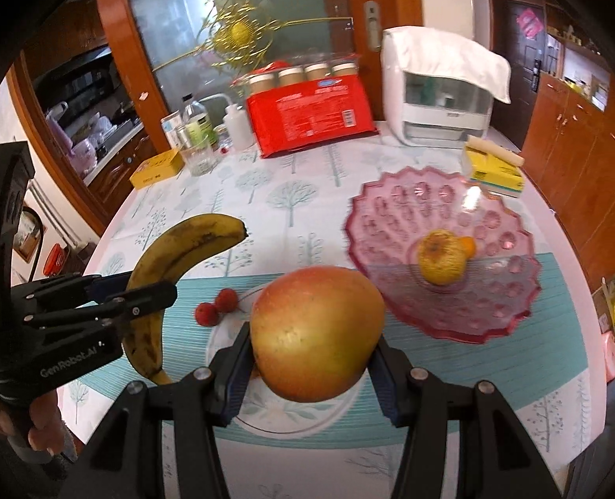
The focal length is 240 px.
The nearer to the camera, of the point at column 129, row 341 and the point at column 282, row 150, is the point at column 129, row 341.
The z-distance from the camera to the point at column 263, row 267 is 34.9 cm.
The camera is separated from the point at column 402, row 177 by 33.8 cm.
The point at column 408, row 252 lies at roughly 32.5 cm from the camera.
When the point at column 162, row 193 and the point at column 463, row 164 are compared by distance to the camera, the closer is the point at column 463, row 164.
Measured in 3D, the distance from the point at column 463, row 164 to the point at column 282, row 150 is 42.6 cm.
